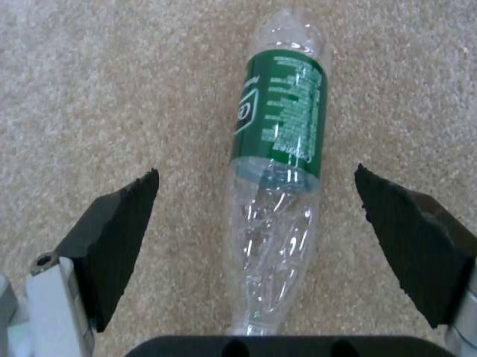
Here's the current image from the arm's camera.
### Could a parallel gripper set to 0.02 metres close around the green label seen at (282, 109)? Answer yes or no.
no

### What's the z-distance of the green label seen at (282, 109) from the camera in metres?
roughly 0.143 metres

